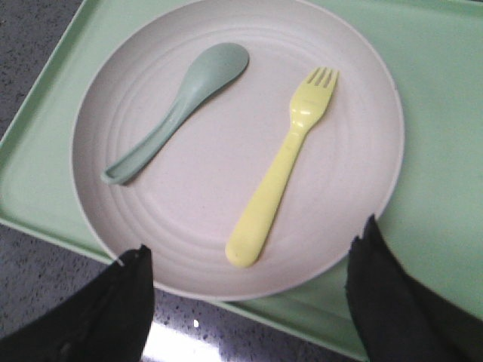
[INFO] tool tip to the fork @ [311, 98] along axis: 18 cm
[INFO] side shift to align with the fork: Right by 5 cm
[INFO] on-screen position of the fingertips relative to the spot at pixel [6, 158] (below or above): Below
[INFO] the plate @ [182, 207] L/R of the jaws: Left
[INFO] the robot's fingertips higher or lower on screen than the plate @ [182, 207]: Lower
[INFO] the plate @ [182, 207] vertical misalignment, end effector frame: Down by 4 cm
